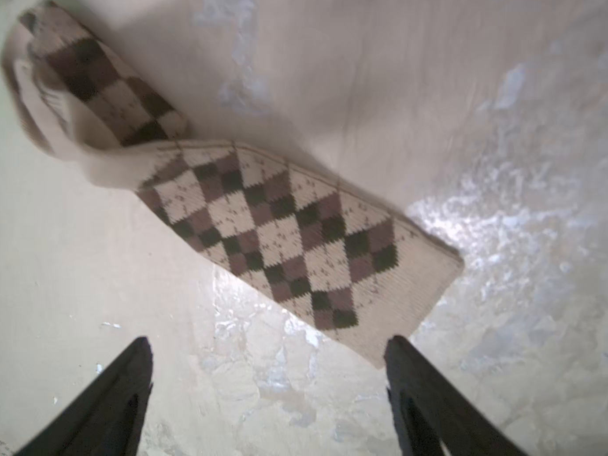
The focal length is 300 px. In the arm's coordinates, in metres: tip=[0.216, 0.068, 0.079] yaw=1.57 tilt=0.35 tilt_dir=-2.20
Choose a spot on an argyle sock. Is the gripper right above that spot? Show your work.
Argyle sock: at (271, 229)
Going straight down, the gripper lands at: (308, 254)
Gap right in the picture ≈ -0.020 m
Gap up in the picture ≈ 0.013 m
Picture right, in the arm's axes = (cos(yaw), sin(yaw)) = (cos(1.57), sin(1.57)) = (0.001, 1.000)
Picture up, in the arm's axes = (-sin(yaw), cos(yaw)) = (-1.000, 0.001)
Move = gap right · picture right + gap up · picture up = -0.020 · (0.001, 1.000) + 0.013 · (-1.000, 0.001) = (-0.013, -0.020) m
New position = tip + move = (0.216, 0.068) + (-0.013, -0.020) = (0.203, 0.048) m
Length of the move = √((-0.013)² + (-0.020)²) = 0.024 m
Lined up (within 0.02 m)? 0.024 ≥ 0.02, so no
